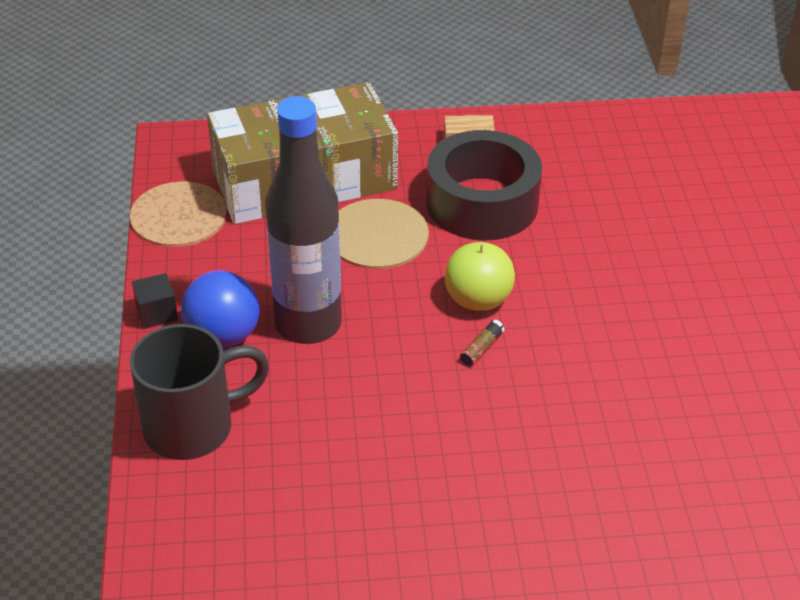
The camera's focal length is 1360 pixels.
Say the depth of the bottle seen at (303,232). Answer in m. 1.100 m, roughly.
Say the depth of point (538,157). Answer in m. 1.303 m, roughly.
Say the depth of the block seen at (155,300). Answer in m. 1.183 m, roughly.
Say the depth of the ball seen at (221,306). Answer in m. 1.140 m, roughly.
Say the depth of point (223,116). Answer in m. 1.308 m, roughly.
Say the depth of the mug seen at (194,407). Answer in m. 1.057 m, roughly.
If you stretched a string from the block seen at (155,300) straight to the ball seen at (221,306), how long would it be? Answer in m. Best guess: 0.077 m.
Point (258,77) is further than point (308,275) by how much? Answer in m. The gap is 1.383 m.
